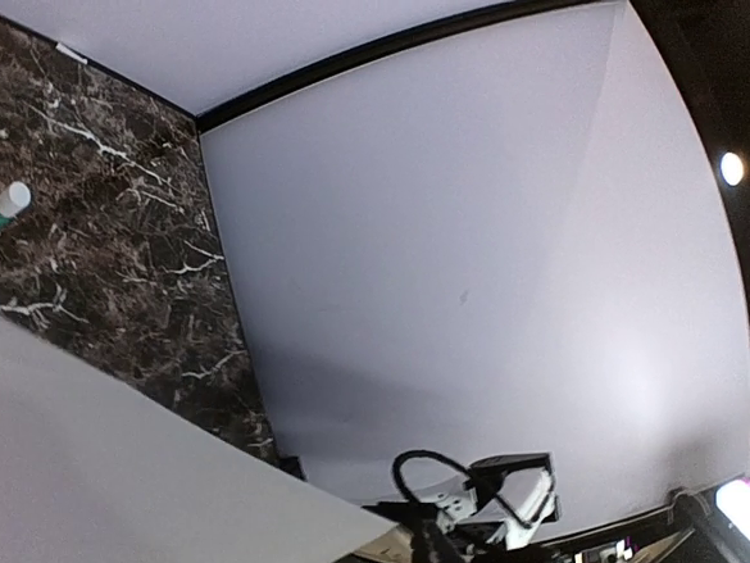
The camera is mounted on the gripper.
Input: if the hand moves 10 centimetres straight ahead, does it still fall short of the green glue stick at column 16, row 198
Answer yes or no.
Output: Yes
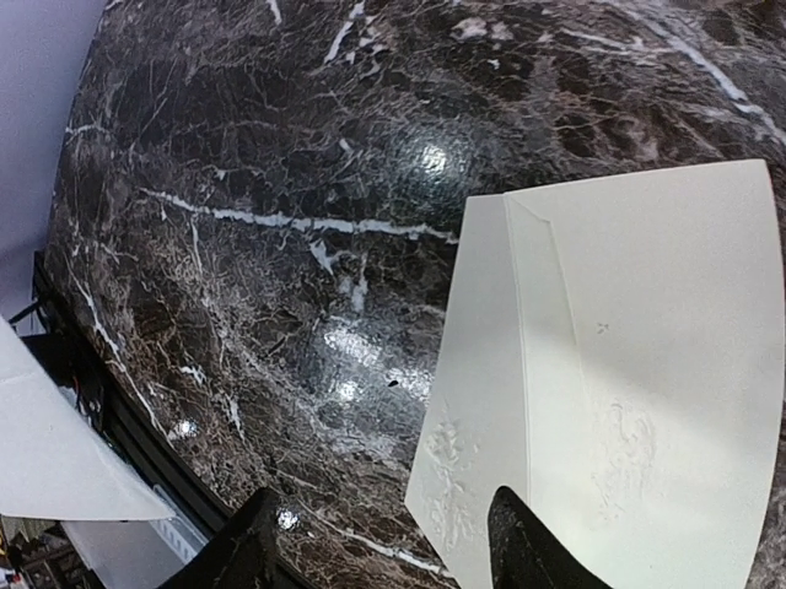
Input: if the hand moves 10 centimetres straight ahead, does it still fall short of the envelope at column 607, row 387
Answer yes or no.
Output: No
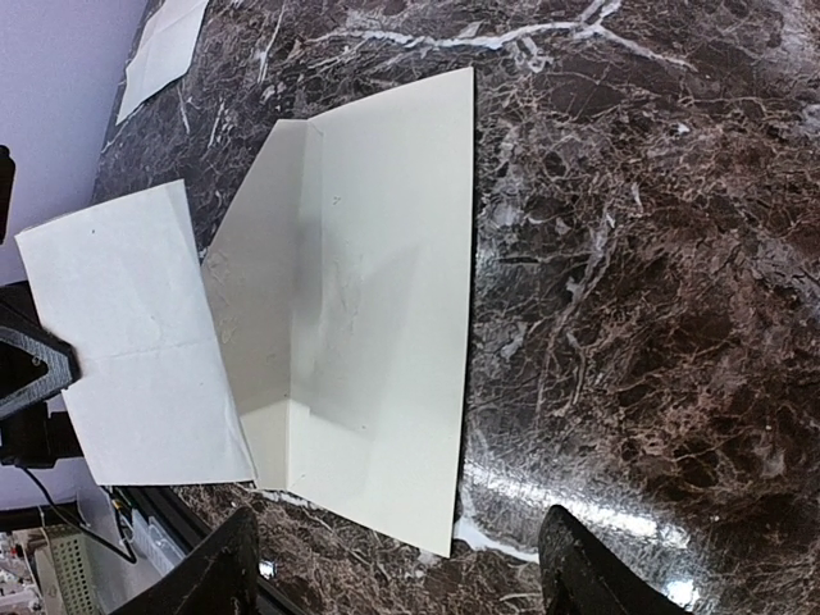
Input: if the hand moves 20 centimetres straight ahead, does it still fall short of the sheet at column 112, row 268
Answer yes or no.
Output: No
